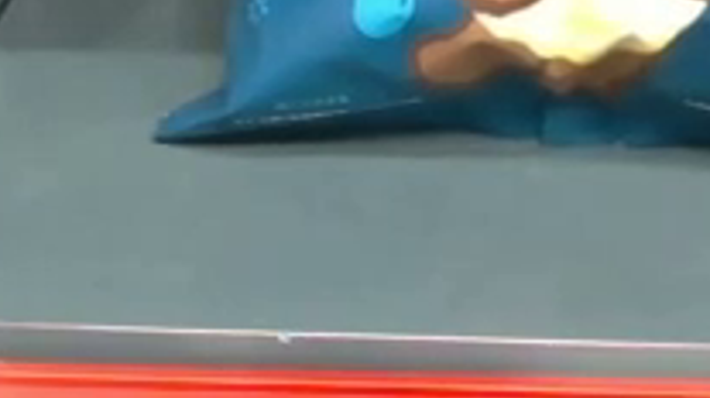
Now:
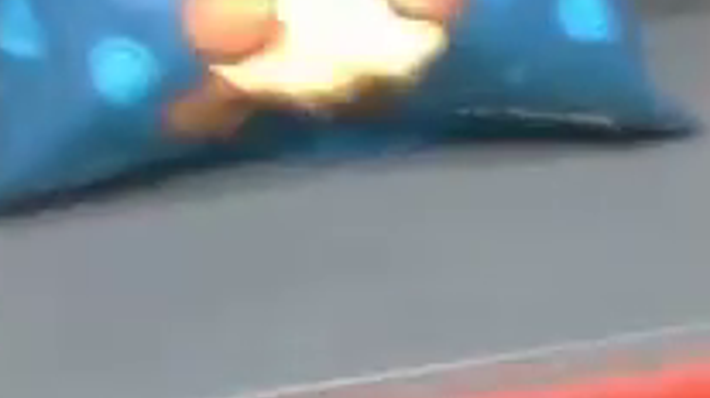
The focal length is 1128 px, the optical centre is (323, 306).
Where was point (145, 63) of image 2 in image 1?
[408, 0]
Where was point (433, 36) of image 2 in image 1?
[697, 10]
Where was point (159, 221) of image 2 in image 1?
[384, 167]
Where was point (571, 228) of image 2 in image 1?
out of view
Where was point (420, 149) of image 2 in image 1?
[655, 145]
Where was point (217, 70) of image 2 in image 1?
[476, 16]
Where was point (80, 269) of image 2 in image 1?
[302, 195]
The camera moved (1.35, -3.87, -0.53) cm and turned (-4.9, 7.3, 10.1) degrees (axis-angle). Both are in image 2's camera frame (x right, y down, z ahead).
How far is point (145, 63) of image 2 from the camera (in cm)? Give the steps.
Match in image 1: (408, 0)
Lens distortion: small
Corrected for the turn = (408, 0) rotated by (4.9, -7.3, -10.1) degrees = (200, -104)
Parallax in y = -104 - 63 = -167 px
Pixels from centre = -104 - 306 = -410 px
Depth = (focal length × move down - pixels from centre × move ahead) / parallax = (1128 × (-3.87) - (-410) × (-0.53)) / (-167) = (-4365.36 - 217.3) / (-167) = -4582.66 / (-167) = 27.4 cm
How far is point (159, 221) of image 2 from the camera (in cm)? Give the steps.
Match in image 1: (384, 167)
Lens distortion: small
Corrected for the turn = (384, 167) rotated by (4.9, -7.3, -10.1) degrees = (206, 72)
Parallax in y = 72 - 221 = -149 px
Pixels from centre = 72 - 306 = -234 px
Depth = (focal length × move down - pixels from centre × move ahead) / parallax = (1128 × (-3.87) - (-234) × (-0.53)) / (-149) = (-4365.36 - 124.02) / (-149) = -4489.38 / (-149) = 30.1 cm
